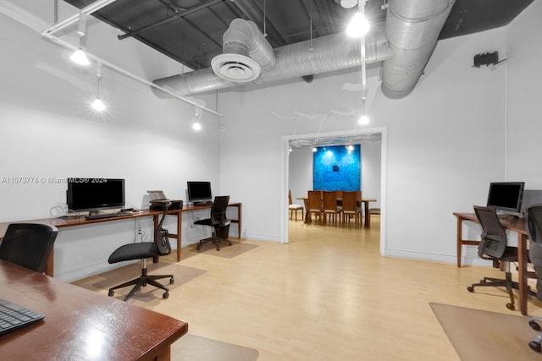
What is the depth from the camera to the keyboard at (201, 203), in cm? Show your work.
Opposite edges: (193, 203), (212, 202)
True span across the view: about 38.2 cm
Span in the image = sqrt((212 - 193)^2 + (203 - 202)^2) = 19 px
Focal length: about 240 px
Depth = focal length * true span / span in the image = 240 * 38.2 / 19 = 482.5 cm
